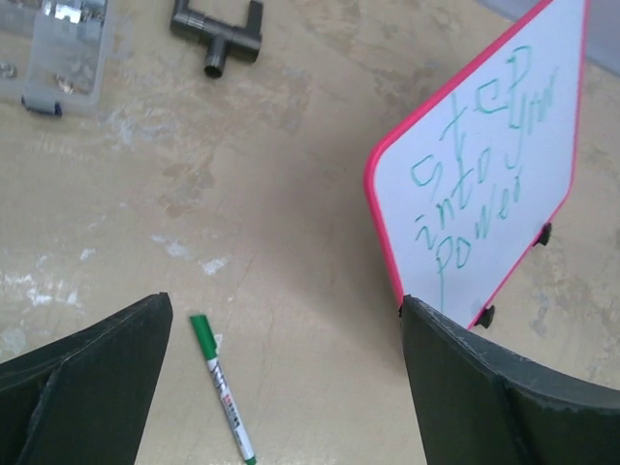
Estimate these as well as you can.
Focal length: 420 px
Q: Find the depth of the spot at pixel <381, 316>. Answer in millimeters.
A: Around 447mm.
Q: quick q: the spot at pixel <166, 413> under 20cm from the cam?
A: No
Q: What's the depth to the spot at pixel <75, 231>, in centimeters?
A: Looks like 35cm.
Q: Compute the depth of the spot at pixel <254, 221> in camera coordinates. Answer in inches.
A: The depth is 16in.
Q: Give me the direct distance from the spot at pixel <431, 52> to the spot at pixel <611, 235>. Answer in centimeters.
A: Straight line: 40cm.
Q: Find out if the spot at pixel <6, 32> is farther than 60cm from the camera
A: No
